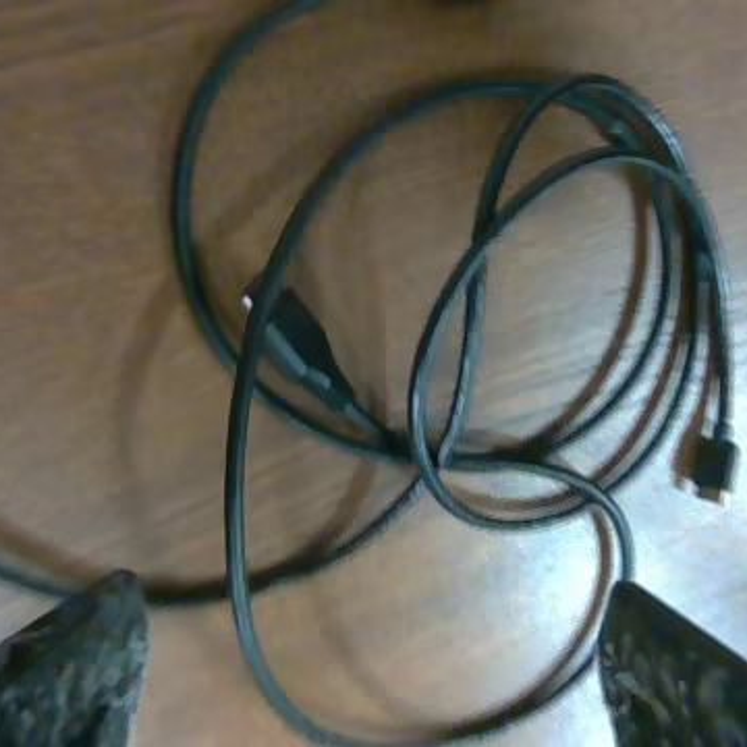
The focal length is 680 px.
Which side of the fingers is the small plug seen at column 299, row 353 on, and how far over?
29mm to the left
Advance the TCP 270mm along its approach direction: would it remain short of the small plug seen at column 299, row 353?
no
